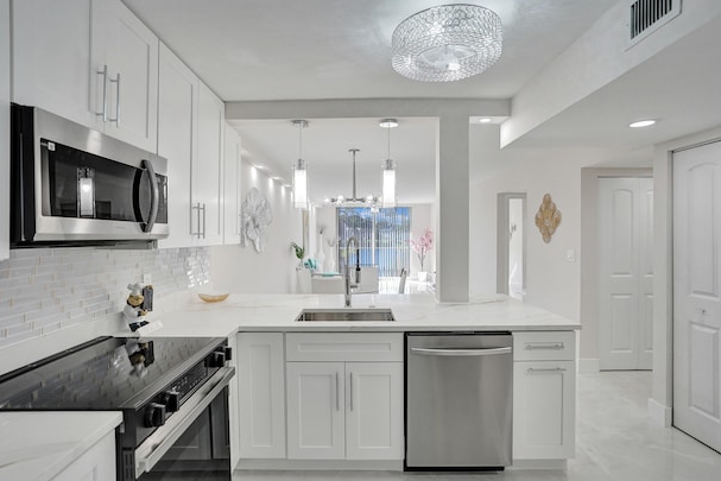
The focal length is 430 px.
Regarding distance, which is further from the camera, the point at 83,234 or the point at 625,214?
the point at 625,214

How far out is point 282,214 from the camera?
7.14 m

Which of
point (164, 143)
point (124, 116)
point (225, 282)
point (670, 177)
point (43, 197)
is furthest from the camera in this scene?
point (225, 282)

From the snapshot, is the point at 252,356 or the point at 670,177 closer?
the point at 252,356

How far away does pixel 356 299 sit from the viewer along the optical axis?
10.3 ft

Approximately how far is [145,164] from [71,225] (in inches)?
20.2

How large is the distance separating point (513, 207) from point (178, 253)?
6.25m

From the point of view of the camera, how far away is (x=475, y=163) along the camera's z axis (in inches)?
228

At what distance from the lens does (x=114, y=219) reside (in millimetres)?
1497

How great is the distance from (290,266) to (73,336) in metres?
6.09

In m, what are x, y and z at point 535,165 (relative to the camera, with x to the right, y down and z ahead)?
(2.15, -0.92, 5.33)

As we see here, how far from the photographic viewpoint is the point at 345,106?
2.98 m

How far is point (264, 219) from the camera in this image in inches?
209

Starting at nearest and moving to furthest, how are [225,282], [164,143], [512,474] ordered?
[164,143]
[512,474]
[225,282]

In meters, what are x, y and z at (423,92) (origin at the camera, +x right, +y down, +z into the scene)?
(0.41, -0.97, 2.83)

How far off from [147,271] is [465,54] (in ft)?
6.56

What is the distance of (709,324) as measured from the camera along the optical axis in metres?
2.77

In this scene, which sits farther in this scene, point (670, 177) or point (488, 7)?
point (670, 177)

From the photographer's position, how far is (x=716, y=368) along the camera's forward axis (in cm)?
272

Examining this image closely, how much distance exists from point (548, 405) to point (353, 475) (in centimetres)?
115

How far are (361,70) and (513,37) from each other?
2.72 ft

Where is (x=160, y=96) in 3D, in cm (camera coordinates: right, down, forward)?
(-94, -68, 201)

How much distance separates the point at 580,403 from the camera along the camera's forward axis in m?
3.51
